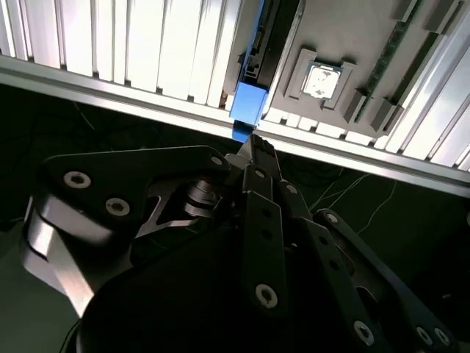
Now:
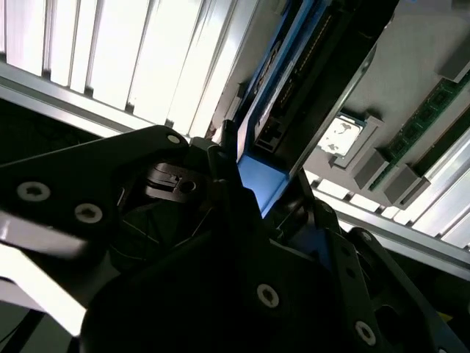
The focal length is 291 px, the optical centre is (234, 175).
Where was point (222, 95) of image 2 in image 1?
[228, 66]
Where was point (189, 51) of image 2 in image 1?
[198, 37]
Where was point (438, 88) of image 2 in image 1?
[395, 30]
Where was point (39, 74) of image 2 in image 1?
[90, 75]
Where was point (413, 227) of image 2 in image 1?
[404, 154]
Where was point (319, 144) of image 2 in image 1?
[308, 91]
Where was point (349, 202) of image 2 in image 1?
[345, 140]
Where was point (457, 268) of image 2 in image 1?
[452, 186]
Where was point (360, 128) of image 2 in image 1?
[339, 73]
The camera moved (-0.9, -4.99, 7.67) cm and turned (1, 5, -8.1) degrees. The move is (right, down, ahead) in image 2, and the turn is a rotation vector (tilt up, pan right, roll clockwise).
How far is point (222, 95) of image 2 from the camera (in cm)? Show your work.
In image 1: (228, 66)
Lens distortion: small
Corrected for the turn = (228, 66) rotated by (-1, -5, 8.1) degrees = (218, 70)
Disparity in y = 70 - 95 = -25 px
Pixels from centre = 70 - 175 = -105 px
Depth = (focal length · move down - pixels from centre · move ahead) / disparity = (291 · (-4.99) - (-105) · 7.67) / (-25) = (-1452.09 - (-805.35)) / (-25) = -646.74 / (-25) = 25.9 cm
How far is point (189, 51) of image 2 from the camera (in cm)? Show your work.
In image 1: (198, 37)
Lens distortion: small
Corrected for the turn = (198, 37) rotated by (-1, -5, 8.1) degrees = (192, 36)
Disparity in y = 36 - 51 = -15 px
Pixels from centre = 36 - 175 = -139 px
Depth = (focal length · move down - pixels from centre · move ahead) / disparity = (291 · (-4.99) - (-139) · 7.67) / (-15) = (-1452.09 - (-1066.13)) / (-15) = -385.96 / (-15) = 25.7 cm
